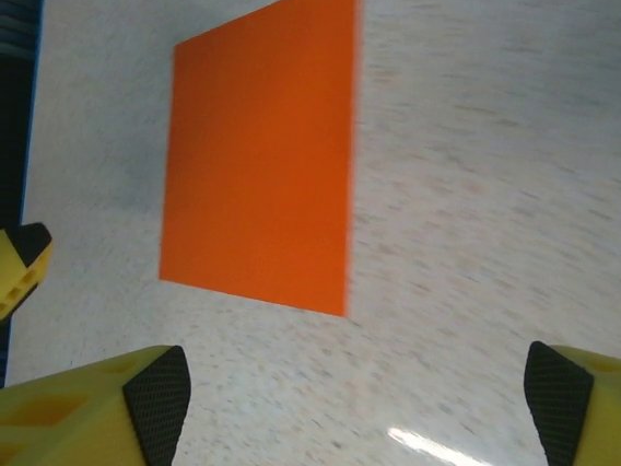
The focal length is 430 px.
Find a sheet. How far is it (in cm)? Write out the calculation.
Location: (264, 150)
Edge pixels: (252, 298), (271, 4)
Size in pixels = sqrt((271 - 252)^2 + (298 - 4)^2) = 295 px
Physical size ≈ 19.5 cm
Distance from the camera = focal length * physical size / size in pixels = 430 * 19.5 / 295 = 28.4 cm
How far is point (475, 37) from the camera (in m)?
0.197
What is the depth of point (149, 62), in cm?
38.5
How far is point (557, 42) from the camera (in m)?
0.175
